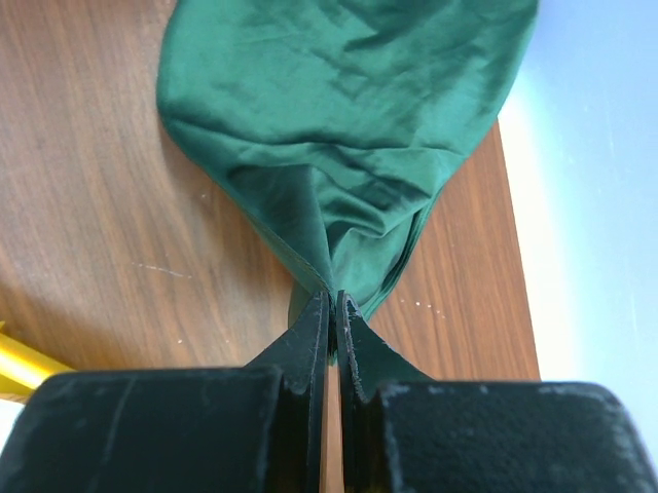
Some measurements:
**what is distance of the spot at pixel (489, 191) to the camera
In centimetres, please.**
~44cm

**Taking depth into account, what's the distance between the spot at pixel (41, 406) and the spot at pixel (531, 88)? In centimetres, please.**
~51cm

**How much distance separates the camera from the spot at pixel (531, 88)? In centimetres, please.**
~44cm

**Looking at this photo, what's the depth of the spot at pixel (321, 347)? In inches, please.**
~4in

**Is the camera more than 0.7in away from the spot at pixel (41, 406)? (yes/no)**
yes

